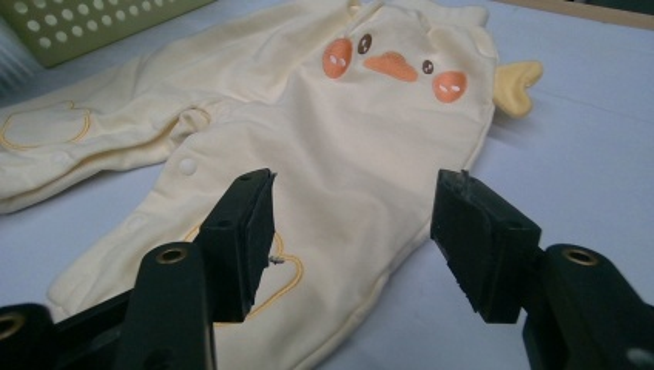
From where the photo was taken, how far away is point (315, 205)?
0.191 m

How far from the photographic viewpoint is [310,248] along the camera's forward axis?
0.568 feet

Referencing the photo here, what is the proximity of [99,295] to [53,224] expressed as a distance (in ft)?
0.217

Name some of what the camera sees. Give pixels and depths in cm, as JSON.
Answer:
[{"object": "basket", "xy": [93, 23], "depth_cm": 32.3}, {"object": "pants", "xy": [340, 145], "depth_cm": 22.4}]

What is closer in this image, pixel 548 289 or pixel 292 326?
pixel 548 289

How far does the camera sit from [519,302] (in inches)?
2.97

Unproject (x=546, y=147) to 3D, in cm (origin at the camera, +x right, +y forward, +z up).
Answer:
(14.1, 21.3, 2.4)

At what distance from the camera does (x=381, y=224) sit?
0.181 m

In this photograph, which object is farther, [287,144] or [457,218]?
[287,144]

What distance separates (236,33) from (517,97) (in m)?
0.260

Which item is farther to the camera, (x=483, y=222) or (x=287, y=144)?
(x=287, y=144)

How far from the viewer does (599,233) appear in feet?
0.554

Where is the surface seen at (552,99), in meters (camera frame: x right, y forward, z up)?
(0.168, 0.246, 0.063)

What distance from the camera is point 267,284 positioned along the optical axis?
0.528ft

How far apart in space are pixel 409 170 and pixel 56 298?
19.8cm

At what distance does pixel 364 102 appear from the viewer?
25.4cm

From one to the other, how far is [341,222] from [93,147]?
18.5 centimetres

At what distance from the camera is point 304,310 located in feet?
0.498
